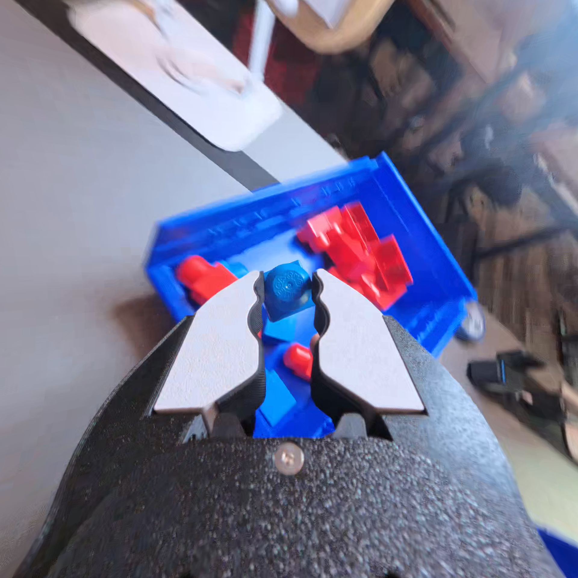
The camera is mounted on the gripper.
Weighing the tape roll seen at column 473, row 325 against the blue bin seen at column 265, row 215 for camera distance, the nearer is the blue bin.
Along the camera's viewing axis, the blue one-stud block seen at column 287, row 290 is 0.134 m out.
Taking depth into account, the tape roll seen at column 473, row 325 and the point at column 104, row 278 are 0.621 m apart.
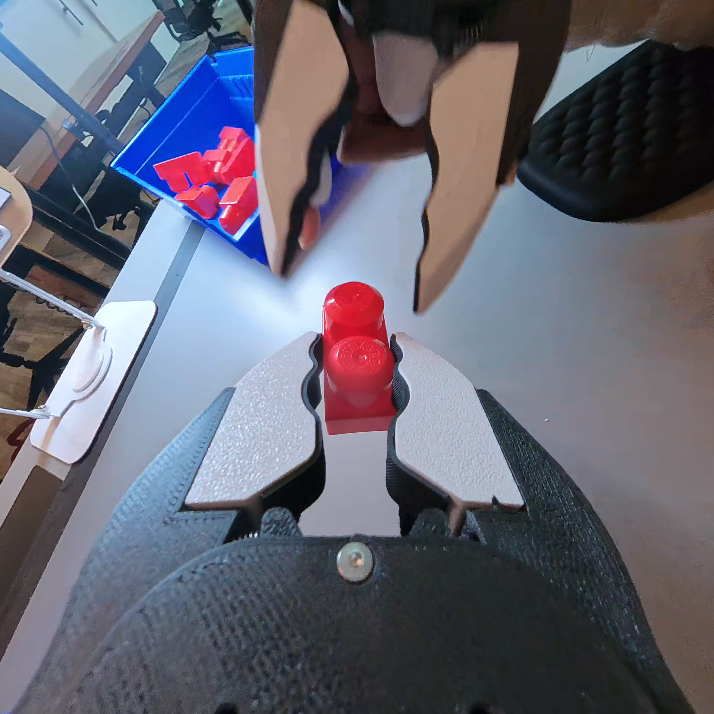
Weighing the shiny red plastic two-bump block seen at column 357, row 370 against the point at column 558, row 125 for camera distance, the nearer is the shiny red plastic two-bump block seen at column 357, row 370.
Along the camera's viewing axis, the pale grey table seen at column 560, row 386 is 0.186 m out.
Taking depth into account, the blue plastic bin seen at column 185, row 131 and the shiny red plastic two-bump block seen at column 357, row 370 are 0.558 m apart.
